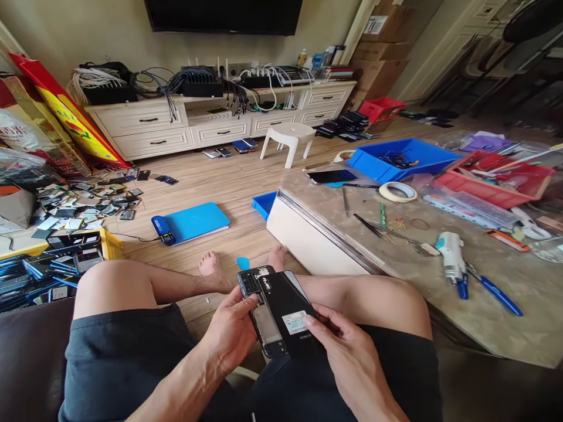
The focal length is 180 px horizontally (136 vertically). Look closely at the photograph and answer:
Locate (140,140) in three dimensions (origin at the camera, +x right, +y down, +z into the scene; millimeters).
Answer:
(-924, -620, 1021)

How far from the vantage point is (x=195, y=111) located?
3.978ft

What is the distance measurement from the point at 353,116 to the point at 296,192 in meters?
1.833

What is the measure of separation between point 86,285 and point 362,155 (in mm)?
907

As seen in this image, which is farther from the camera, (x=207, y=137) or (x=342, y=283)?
(x=207, y=137)

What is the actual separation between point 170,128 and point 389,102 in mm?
2220

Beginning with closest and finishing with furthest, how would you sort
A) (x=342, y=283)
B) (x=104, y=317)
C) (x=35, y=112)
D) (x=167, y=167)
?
1. (x=104, y=317)
2. (x=342, y=283)
3. (x=35, y=112)
4. (x=167, y=167)

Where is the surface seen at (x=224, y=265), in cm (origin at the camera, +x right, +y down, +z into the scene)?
(-25.2, 31.7, 76.8)

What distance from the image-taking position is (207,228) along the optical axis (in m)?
0.846

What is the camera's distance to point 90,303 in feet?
0.799

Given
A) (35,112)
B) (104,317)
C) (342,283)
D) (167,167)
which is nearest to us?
(104,317)

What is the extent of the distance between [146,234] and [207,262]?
38.9 centimetres

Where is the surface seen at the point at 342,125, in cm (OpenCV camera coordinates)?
(54.8, -107.6, 195.1)

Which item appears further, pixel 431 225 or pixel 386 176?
pixel 386 176

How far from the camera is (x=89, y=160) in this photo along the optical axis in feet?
3.631

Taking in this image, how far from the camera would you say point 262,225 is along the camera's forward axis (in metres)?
0.983

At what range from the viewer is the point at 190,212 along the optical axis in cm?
89.3

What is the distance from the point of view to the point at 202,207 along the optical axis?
92.9 centimetres

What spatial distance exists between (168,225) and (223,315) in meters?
0.725

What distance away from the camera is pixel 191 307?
0.629 metres

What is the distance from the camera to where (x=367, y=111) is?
1910 mm

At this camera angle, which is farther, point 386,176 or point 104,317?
point 386,176

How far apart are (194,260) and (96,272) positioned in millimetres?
482
